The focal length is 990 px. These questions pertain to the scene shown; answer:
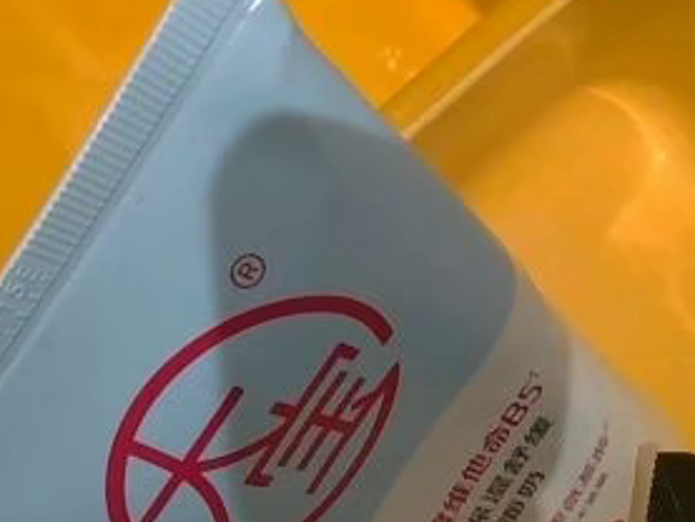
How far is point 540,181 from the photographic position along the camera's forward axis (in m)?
0.256

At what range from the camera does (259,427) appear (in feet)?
0.374

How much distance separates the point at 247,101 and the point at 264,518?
0.055 meters

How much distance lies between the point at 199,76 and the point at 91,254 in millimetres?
19

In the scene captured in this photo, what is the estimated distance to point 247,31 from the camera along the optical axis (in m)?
0.091

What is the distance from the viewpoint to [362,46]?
25.3cm

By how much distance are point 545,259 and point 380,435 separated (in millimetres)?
138

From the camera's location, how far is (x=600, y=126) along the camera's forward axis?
25.8cm

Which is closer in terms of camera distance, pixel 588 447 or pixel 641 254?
pixel 588 447

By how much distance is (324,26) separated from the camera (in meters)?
0.252

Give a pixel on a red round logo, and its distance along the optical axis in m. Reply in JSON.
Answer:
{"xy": [247, 412], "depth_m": 0.112}

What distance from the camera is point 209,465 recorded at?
11.2 centimetres

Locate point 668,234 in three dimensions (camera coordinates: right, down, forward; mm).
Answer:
(86, -7, 260)

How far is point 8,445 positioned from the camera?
0.096 meters

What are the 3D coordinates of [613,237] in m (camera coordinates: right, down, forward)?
(0.070, -0.006, 0.258)

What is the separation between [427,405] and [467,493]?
20 millimetres

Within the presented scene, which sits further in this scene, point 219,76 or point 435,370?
point 435,370
